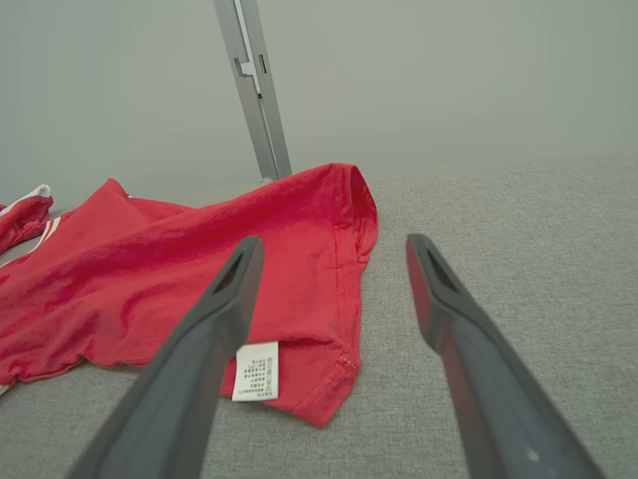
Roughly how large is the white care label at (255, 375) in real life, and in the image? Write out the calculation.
Actual size ≈ 3.1 cm
Opposite edges: (255, 344), (255, 400)
Size in the image = 400 - 344 = 56 px
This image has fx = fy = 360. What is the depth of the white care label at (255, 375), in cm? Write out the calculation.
Distance from the camera = focal length × actual size / size in the image = 360 × 3.1 / 56 = 19.9 cm
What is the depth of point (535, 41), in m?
0.649
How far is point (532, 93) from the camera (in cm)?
69.5
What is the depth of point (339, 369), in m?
0.206
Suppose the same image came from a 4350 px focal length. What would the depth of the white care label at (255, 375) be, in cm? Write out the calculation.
Distance from the camera = focal length × actual size / size in the image = 4350 × 3.1 / 56 = 240.8 cm
